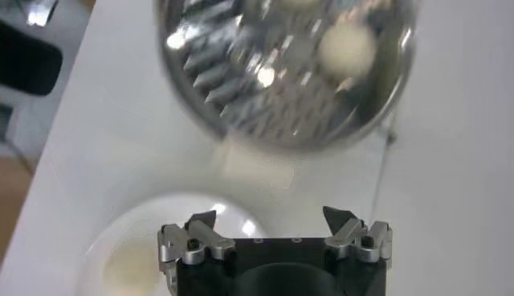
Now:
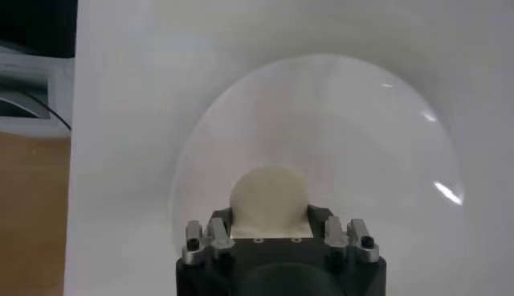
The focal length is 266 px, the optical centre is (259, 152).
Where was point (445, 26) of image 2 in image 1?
[287, 182]
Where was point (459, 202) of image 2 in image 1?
out of view
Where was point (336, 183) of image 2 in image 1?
hidden
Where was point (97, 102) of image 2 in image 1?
[42, 196]
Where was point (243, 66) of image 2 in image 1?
[148, 188]
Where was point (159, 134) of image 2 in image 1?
[80, 223]
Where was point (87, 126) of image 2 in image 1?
[31, 211]
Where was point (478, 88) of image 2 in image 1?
[301, 223]
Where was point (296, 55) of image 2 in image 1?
[185, 186]
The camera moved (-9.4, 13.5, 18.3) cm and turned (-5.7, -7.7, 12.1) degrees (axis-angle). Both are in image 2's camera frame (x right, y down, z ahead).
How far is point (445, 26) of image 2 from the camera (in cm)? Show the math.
In image 1: (287, 182)
Lens distortion: small
With the camera's turn undone = (287, 182) rotated by (5.7, 7.7, -12.1) degrees = (326, 146)
Disparity in y = 146 - 26 = 120 px
Pixels from centre = 146 - 152 = -6 px
Depth = (focal length * move down - pixels from centre * move ahead) / disparity = (266 * 13.5 - (-6) * 18.3) / 120 = (3591 - (-109.8)) / 120 = 3700.8 / 120 = 30.8 cm
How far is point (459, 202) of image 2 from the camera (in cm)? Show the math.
In image 1: out of view, so can't triangulate
Depth by eye ≈ 29.0 cm
